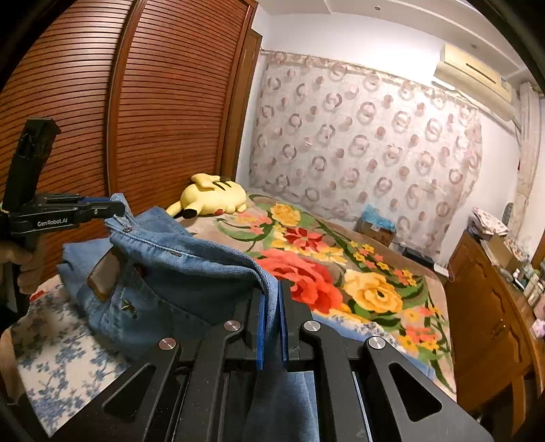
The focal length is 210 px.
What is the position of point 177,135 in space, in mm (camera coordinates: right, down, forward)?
(-436, -463, 858)

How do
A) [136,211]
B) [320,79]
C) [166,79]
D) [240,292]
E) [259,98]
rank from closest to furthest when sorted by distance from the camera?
[240,292]
[166,79]
[136,211]
[320,79]
[259,98]

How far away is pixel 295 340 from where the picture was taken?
77 mm

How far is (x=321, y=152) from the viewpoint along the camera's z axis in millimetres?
1782

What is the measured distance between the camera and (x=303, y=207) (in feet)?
6.736

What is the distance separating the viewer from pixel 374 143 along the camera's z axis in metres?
1.538

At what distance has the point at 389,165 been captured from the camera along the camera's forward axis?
154.4 centimetres

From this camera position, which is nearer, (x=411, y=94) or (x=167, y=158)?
(x=167, y=158)

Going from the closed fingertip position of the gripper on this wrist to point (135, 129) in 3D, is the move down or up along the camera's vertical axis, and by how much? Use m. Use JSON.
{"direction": "up", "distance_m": 0.453}

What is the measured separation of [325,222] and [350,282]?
0.547 meters

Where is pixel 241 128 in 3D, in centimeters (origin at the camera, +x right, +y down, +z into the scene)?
(-27.6, -100.7, 184.4)

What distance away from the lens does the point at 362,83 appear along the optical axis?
53.61 inches

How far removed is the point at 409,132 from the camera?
4.416 ft

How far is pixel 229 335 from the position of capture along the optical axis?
7.7 centimetres

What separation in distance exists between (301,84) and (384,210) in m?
1.400

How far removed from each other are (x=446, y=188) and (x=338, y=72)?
138.1 cm

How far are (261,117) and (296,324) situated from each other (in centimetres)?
218.4

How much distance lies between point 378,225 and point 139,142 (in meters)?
1.712

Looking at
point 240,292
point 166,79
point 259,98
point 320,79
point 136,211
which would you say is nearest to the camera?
point 240,292

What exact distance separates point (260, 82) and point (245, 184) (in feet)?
3.733

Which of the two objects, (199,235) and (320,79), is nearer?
(199,235)

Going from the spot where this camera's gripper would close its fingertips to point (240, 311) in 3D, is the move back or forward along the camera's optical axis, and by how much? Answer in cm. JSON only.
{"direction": "back", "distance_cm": 3.4}

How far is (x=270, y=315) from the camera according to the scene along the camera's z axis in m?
0.102

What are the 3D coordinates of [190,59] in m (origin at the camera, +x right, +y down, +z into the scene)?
(-0.366, -0.798, 0.671)

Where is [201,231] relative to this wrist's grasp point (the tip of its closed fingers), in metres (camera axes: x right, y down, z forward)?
(-0.296, -0.046, 0.750)

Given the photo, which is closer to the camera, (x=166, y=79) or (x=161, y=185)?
(x=166, y=79)

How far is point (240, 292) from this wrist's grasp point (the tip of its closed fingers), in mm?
20
